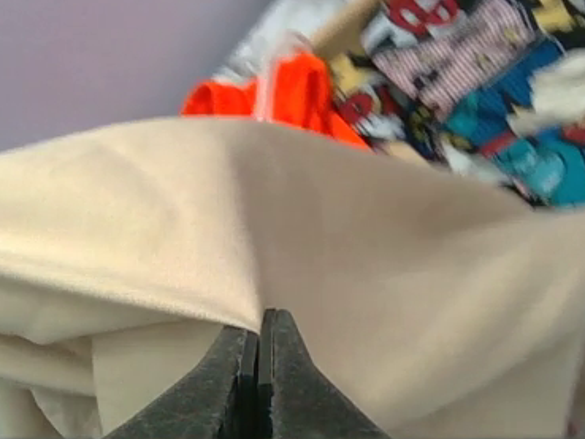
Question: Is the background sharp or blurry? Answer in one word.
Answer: Blurry

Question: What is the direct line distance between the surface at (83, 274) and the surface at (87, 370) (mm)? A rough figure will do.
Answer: 34

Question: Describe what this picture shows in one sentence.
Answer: A dark gripper is at a piece of cream-coloured fabric, with a bright orange item and a pile of colourful patterned cloth blurred behind it.

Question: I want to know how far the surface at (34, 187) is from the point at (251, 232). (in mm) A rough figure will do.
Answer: 54

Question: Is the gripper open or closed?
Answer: The gripper looks closed, with its dark fingertips together at the fabric.

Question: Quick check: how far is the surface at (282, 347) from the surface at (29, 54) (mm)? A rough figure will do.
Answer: 667

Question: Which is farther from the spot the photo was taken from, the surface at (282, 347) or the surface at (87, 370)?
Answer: surface at (87, 370)

